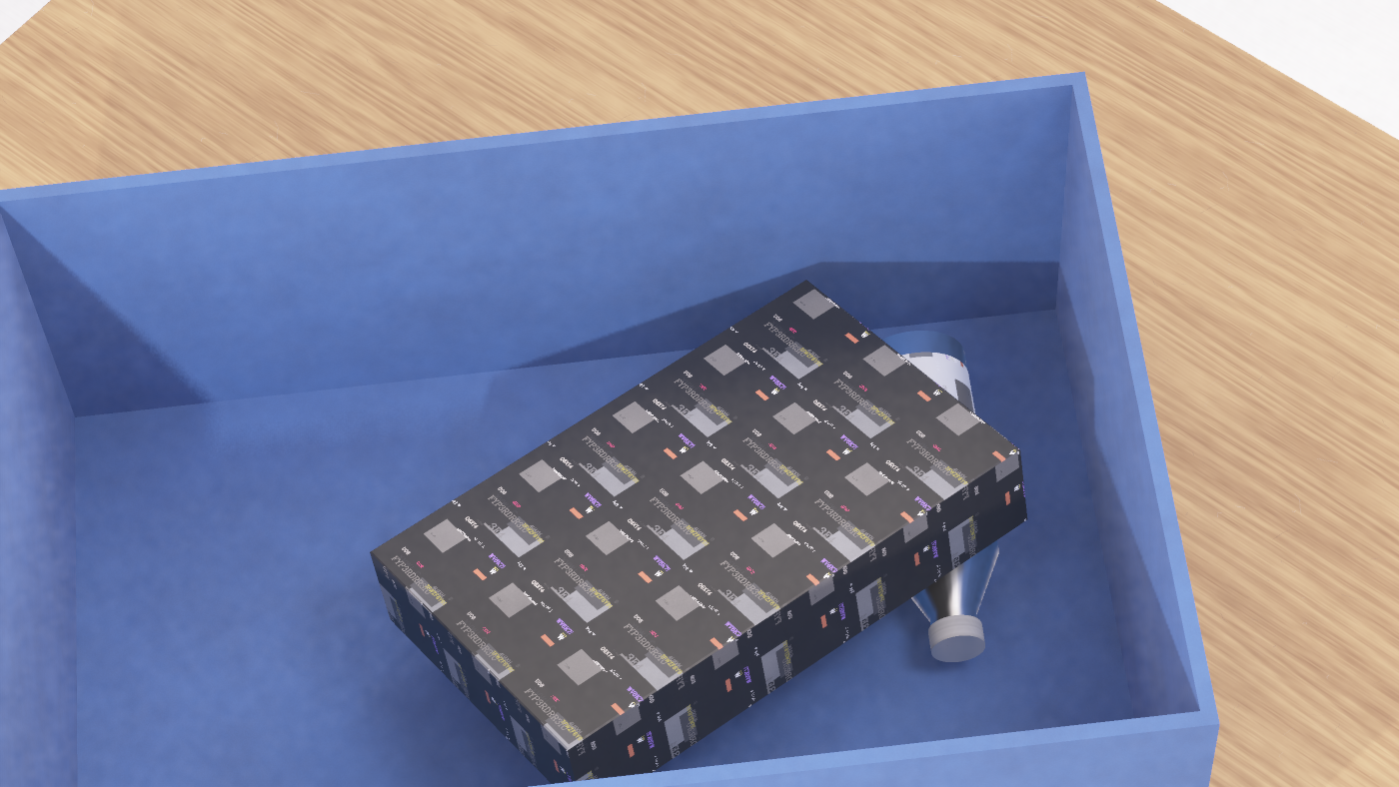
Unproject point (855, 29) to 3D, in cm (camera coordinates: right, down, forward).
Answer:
(9.8, -22.9, 219.6)

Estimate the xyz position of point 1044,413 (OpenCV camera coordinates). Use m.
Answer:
(0.201, 0.012, 2.032)

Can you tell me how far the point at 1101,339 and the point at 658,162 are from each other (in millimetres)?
260

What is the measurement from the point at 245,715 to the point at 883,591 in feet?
1.212

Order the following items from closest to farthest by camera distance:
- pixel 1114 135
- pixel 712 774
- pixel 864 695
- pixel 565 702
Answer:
pixel 712 774 → pixel 565 702 → pixel 864 695 → pixel 1114 135

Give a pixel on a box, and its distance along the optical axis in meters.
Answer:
(699,539), 1.856 meters

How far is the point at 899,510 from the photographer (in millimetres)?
1851

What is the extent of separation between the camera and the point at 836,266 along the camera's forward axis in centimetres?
201.0

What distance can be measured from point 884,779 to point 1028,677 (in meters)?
0.268

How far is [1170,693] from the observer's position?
1.773m

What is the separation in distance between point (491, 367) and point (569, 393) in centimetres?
4.9

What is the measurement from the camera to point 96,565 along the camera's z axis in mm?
2004

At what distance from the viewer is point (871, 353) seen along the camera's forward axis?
6.359 ft

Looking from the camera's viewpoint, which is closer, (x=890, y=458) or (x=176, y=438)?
(x=890, y=458)

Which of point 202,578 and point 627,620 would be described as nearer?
point 627,620

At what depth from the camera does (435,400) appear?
2.055 meters

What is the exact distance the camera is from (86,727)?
194.8 cm

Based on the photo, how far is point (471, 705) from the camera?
194.5 centimetres
